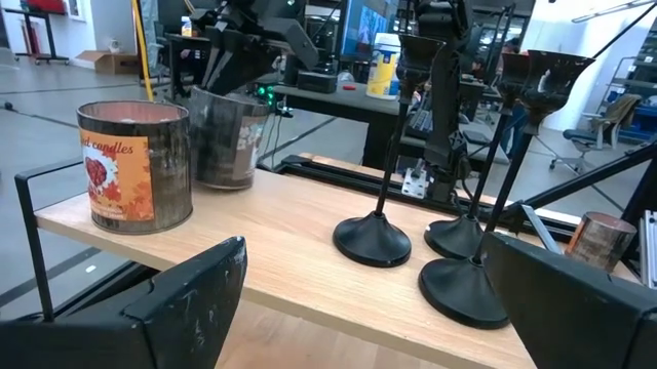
**Question:** What's the camera's distance to the orange label? Reply in plain English.
**Answer:** It's roughly 22.8 centimetres from the lens.

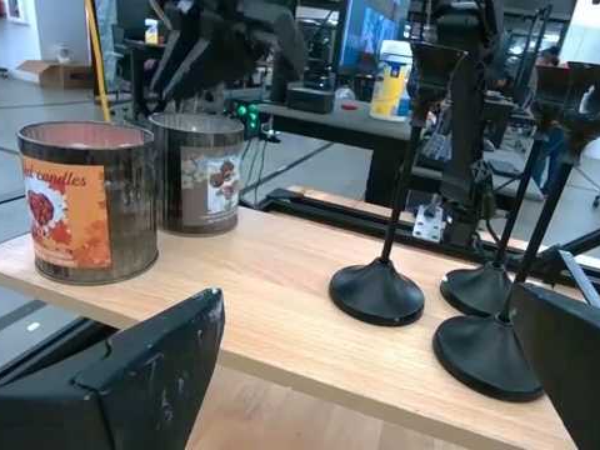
**Question:** What's the camera's distance to the orange label at 66,198? Reply in plain English.
**Answer:** It's roughly 22.8 centimetres from the lens.

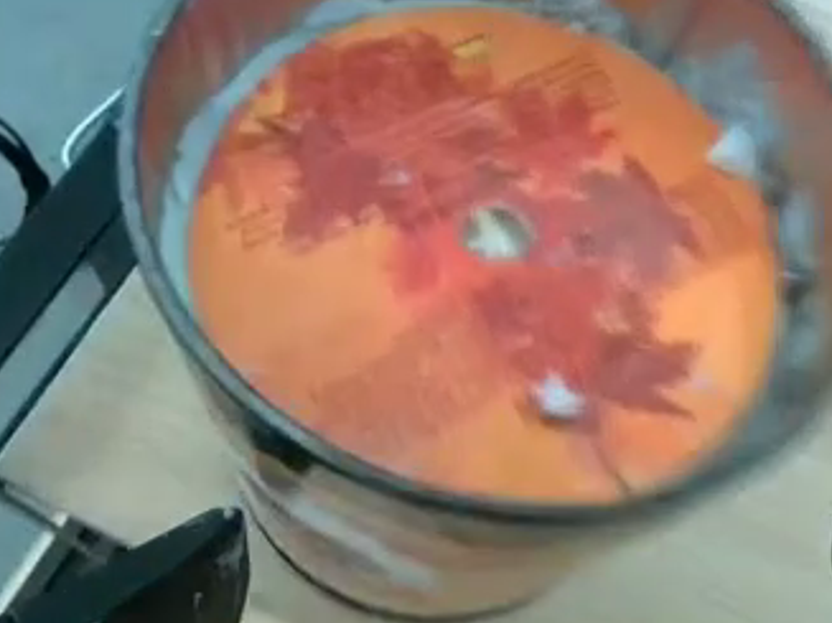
**Question:** What's the camera's distance to the orange label? Reply in plain English.
**Answer:** It's roughly 9.1 centimetres from the lens.

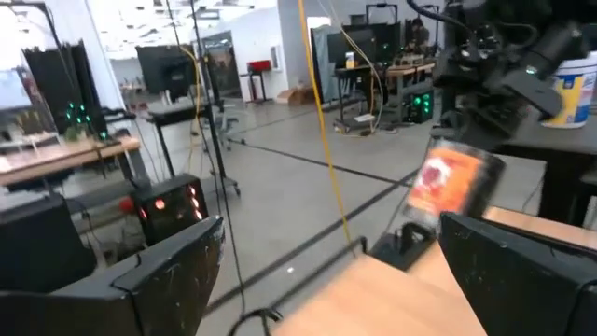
**Question:** What's the camera's distance to the orange label? Reply in plain English.
**Answer:** It's roughly 29.8 centimetres from the lens.

